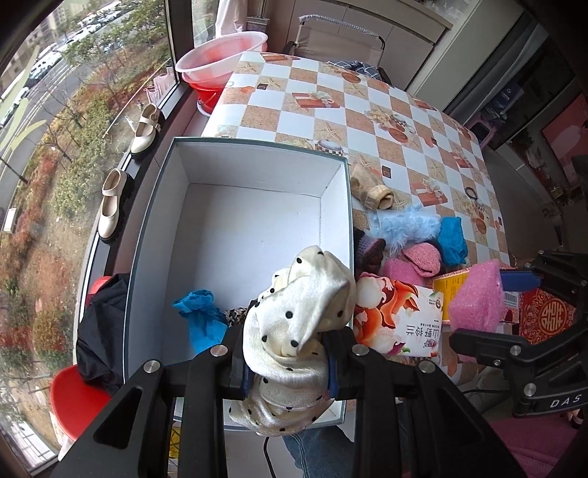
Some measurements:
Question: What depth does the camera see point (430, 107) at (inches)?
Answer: about 18.6 in

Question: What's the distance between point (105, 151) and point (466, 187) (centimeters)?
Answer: about 191.0 cm

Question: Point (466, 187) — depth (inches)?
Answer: about 16.4 in

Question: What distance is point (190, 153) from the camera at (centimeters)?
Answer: about 23.4 cm

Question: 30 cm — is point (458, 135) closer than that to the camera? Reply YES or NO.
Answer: NO

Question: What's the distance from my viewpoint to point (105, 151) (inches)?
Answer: about 42.0 in

